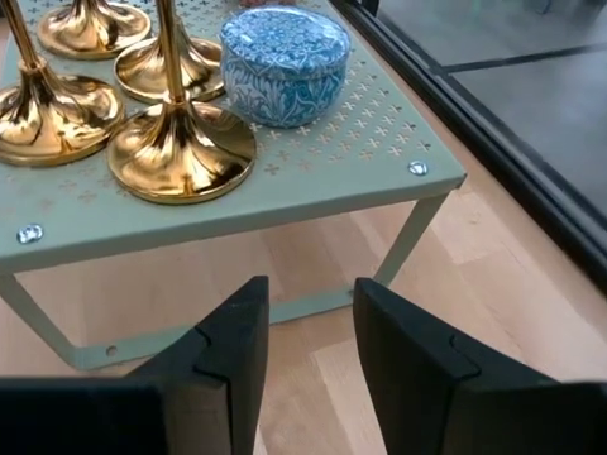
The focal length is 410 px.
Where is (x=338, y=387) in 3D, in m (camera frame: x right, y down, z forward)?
(0.022, 0.102, 0.265)

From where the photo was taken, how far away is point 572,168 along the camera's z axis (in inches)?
72.12

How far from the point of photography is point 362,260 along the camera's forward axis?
0.33 metres

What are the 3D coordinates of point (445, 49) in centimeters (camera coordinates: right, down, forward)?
(80.7, -101.2, 237.2)

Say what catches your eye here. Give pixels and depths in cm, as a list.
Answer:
- blue candle (285, 47): 18.5 cm

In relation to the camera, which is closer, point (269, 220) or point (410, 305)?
point (410, 305)

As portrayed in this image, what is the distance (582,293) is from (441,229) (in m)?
0.12

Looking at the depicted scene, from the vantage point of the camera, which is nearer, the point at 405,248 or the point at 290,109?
the point at 290,109

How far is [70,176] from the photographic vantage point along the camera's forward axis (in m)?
0.17

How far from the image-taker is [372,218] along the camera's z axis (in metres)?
0.36

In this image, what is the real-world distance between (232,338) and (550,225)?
0.38 meters

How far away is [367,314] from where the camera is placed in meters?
0.10

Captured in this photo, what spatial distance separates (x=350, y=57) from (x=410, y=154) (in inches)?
3.75

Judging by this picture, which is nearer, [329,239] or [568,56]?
[329,239]

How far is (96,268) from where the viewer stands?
294 millimetres

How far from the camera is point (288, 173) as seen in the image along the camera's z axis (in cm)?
18.8

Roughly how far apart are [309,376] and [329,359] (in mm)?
18

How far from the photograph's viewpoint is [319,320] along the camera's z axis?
29.2cm
